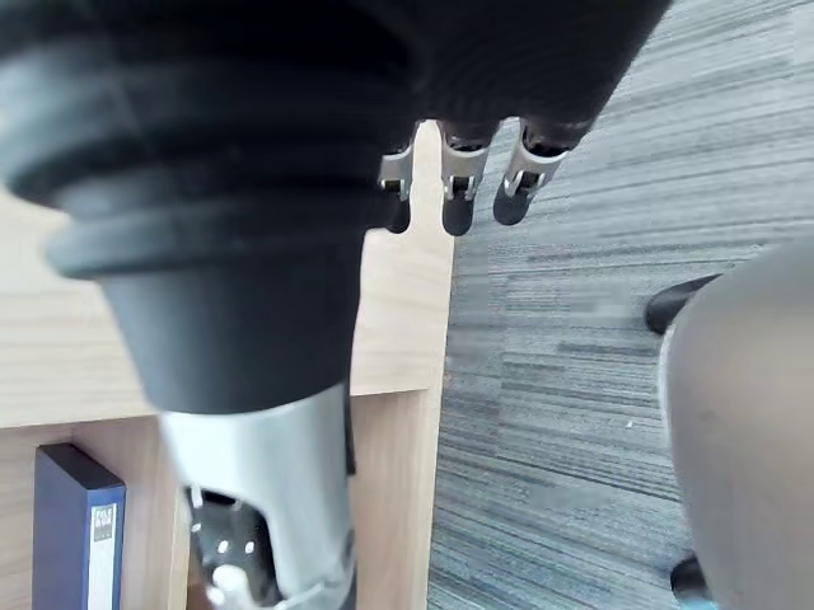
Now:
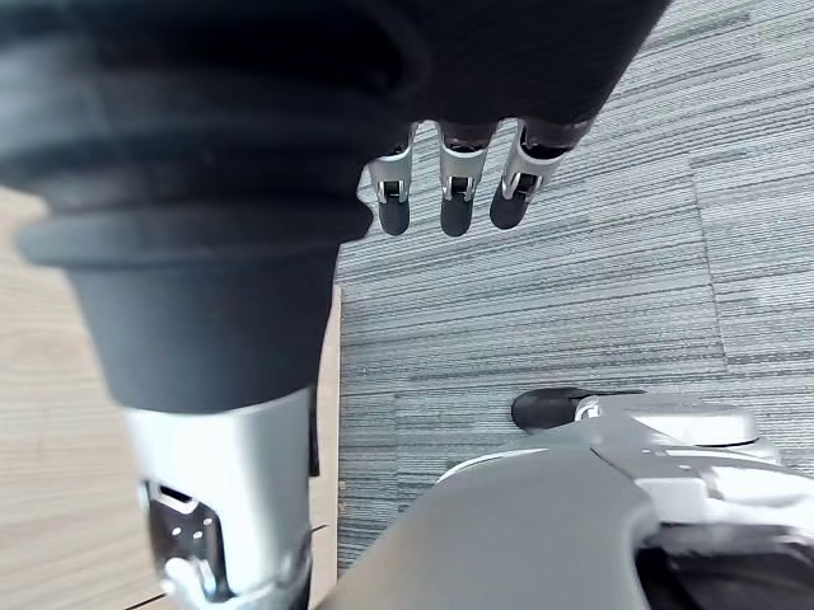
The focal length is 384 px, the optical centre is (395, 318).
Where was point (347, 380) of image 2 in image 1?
[459, 260]
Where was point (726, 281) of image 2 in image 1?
out of view
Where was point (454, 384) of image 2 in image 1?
[580, 263]
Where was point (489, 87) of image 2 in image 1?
on the gripper
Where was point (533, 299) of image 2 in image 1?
[695, 162]
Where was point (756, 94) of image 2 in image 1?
out of view
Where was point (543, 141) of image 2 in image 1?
on the gripper
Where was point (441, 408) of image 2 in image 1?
[561, 288]
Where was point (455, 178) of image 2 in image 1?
on the gripper
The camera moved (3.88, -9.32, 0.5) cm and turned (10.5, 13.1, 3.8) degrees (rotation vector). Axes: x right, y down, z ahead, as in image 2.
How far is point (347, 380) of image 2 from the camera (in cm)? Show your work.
Same point in image 1: (459, 260)
Lens distortion: small
Without the rotation = (459, 260) rotated by (-10.5, -13.1, -3.8) degrees = (369, 330)
Disparity in y = 330 − 380 = -50 px
Pixels from centre = 330 − 318 = 12 px
Depth = (focal length × move down − pixels from centre × move ahead) / disparity = (384 × (-9.32) − 12 × 0.5) / (-50) = (-3578.88 − 6) / (-50) = -3584.88 / (-50) = 71.7 cm
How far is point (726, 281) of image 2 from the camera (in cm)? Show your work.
Same point in image 1: out of view, so can't triangulate
Depth by eye ≈ 49.0 cm
